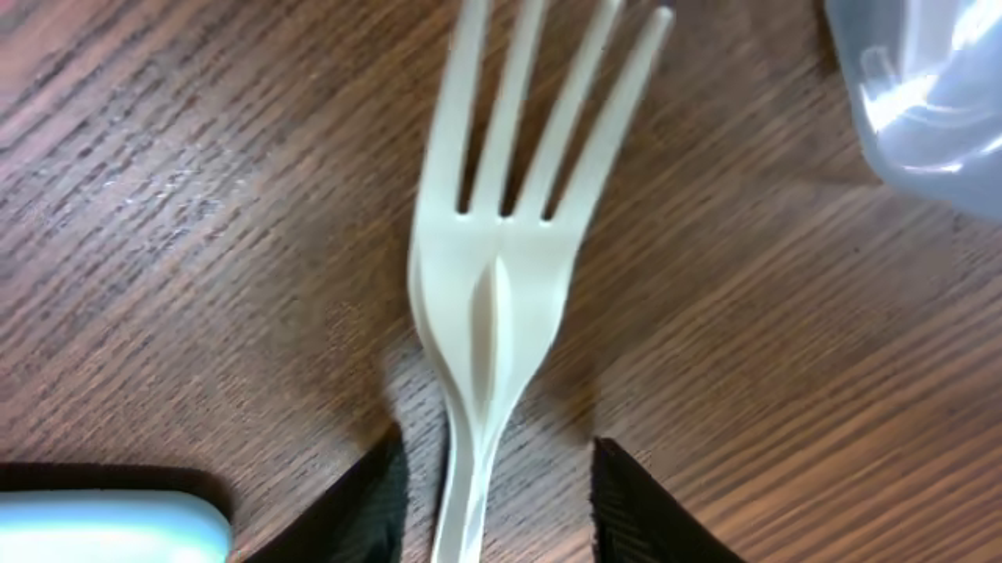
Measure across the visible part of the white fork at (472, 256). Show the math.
True size ≈ 2.6 cm
Edge pixels: (412, 235), (566, 290)
Size in the image = √((566 − 412)² + (290 − 235)²) = 164 px
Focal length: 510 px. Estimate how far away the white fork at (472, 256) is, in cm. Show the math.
Depth = focal length × true size / size in the image = 510 × 2.6 / 164 = 8.1 cm
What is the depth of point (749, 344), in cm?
9.9
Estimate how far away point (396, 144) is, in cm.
7.3
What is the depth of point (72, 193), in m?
0.07
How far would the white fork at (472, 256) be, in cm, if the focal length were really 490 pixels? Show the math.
Depth = focal length × true size / size in the image = 490 × 2.6 / 164 = 7.8 cm
